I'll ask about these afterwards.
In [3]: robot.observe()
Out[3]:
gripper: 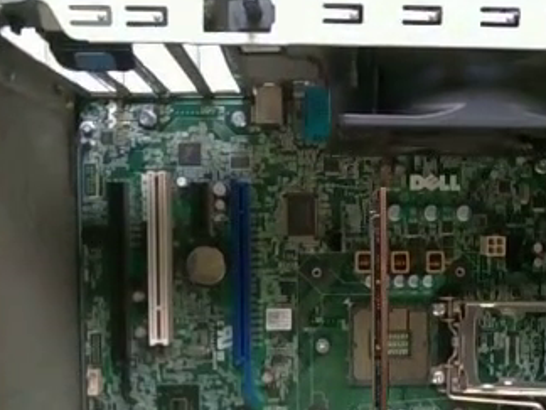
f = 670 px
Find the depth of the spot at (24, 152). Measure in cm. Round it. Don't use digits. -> twenty-nine centimetres
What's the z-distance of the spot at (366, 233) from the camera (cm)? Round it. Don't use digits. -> thirty-four centimetres
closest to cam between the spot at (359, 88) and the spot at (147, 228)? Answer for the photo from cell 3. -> the spot at (359, 88)
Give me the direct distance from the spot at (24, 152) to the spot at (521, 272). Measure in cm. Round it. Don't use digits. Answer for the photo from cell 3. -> twenty-five centimetres
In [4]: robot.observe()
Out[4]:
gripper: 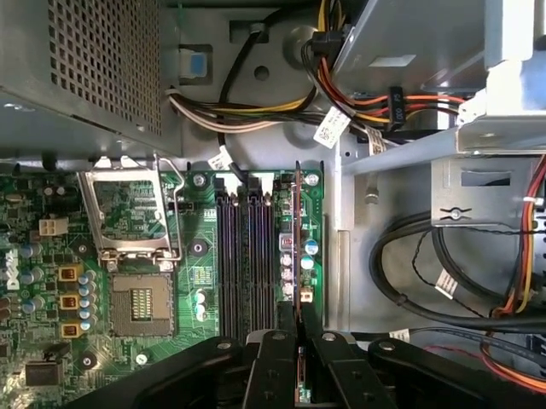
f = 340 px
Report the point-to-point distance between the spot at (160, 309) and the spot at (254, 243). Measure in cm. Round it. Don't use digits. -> eight centimetres
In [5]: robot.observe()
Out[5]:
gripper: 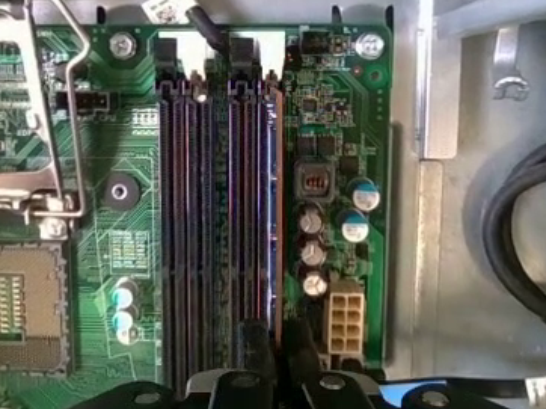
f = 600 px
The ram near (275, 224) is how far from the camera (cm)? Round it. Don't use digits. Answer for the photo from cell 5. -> seventeen centimetres
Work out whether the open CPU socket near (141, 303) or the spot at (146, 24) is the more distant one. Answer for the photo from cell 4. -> the open CPU socket near (141, 303)
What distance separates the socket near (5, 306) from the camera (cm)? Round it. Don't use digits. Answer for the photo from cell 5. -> eighteen centimetres
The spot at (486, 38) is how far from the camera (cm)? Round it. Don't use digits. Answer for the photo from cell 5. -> nineteen centimetres
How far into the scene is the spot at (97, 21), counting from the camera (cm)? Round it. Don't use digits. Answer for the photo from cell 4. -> twelve centimetres
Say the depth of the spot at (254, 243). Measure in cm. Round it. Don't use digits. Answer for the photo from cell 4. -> twenty-one centimetres
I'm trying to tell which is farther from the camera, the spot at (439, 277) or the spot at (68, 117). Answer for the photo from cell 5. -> the spot at (439, 277)
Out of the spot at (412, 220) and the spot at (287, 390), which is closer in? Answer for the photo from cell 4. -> the spot at (287, 390)
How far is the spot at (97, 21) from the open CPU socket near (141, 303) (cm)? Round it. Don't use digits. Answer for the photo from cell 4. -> seventeen centimetres
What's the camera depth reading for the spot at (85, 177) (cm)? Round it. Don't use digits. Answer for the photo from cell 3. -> thirty-five centimetres
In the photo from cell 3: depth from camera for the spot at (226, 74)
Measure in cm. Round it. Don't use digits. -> thirty centimetres
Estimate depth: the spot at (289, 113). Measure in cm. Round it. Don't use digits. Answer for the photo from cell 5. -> seventeen centimetres
